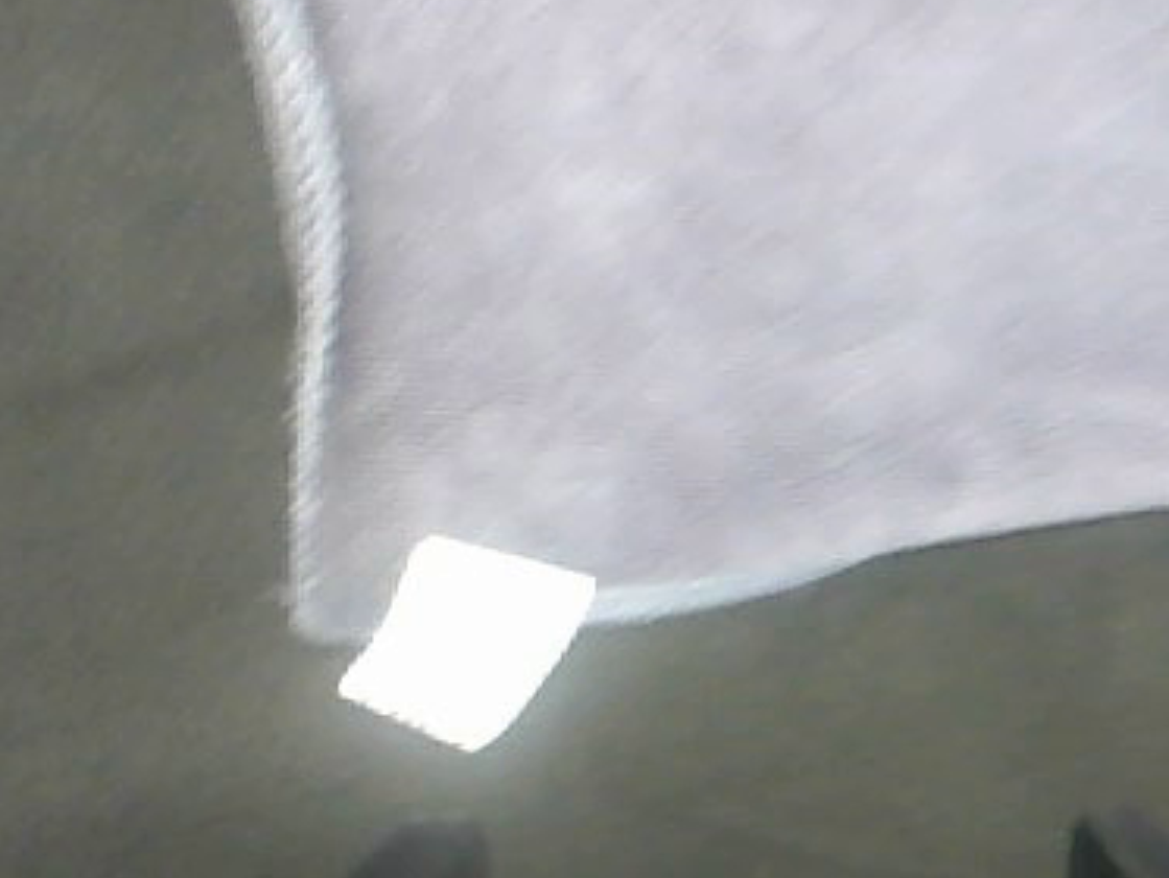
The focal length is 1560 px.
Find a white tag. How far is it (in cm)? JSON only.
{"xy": [477, 625], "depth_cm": 22.6}
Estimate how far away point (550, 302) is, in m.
0.23
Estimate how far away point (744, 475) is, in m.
0.24
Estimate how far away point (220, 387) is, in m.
0.21
